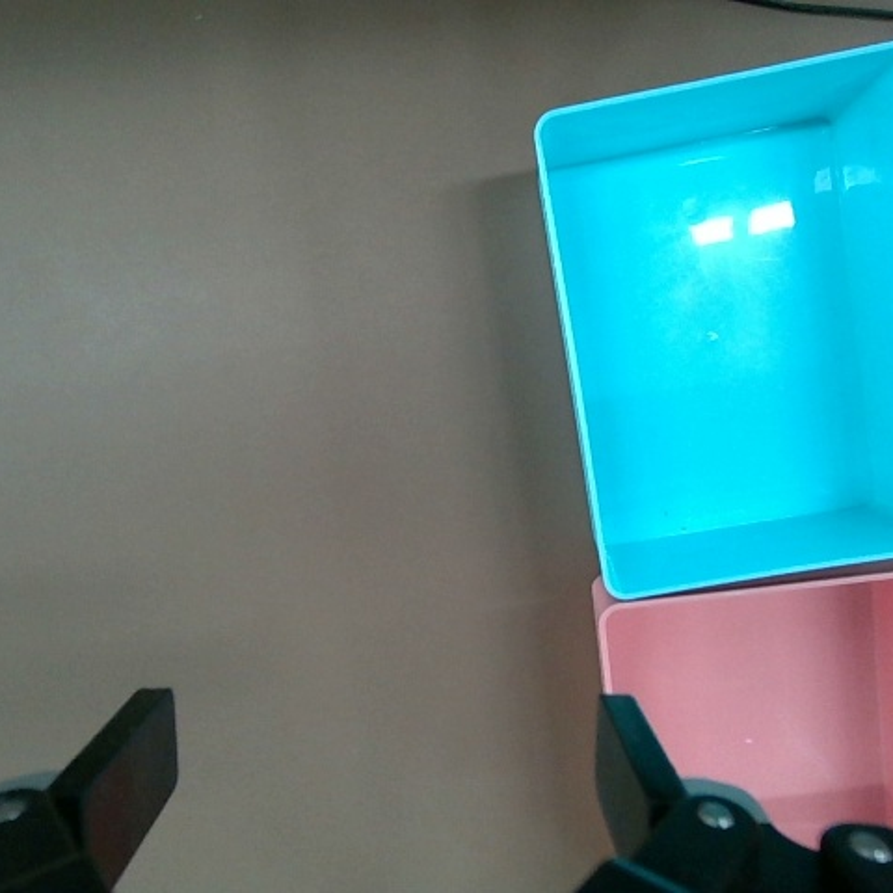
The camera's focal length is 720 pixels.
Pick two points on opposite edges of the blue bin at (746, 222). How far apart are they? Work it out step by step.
Physical size ≈ 32.1 cm
Edges: (727, 77), (802, 570)
Size in the image = √((802 − 727)² + (570 − 77)²) = 499 px
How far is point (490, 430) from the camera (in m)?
0.577
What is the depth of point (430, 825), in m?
0.615
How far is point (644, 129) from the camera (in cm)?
49.9
